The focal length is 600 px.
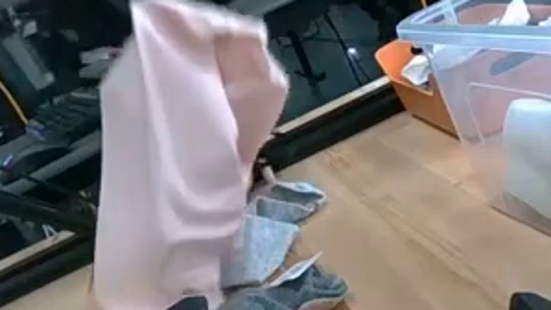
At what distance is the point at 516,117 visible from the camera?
353 mm

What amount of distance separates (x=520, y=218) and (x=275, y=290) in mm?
183

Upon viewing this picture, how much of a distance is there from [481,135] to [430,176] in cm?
12.8

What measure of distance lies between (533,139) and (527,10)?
138 millimetres

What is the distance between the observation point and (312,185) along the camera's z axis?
641mm

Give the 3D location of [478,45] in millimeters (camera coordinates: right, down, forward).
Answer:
(112, -60, 330)

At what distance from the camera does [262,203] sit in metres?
0.60

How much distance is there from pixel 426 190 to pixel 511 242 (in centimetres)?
12.9

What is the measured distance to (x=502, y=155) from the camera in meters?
0.41

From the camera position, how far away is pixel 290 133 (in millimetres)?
767

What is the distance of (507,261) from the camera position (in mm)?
376

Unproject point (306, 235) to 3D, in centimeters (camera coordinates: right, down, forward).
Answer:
(2.9, 7.3, 53.3)

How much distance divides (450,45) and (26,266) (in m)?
0.58

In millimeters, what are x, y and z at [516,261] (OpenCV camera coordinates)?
(156, 68, 372)

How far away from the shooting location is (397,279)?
0.41 meters

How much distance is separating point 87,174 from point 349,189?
22.25 inches

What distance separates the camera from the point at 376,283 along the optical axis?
0.42m

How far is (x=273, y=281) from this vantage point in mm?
477
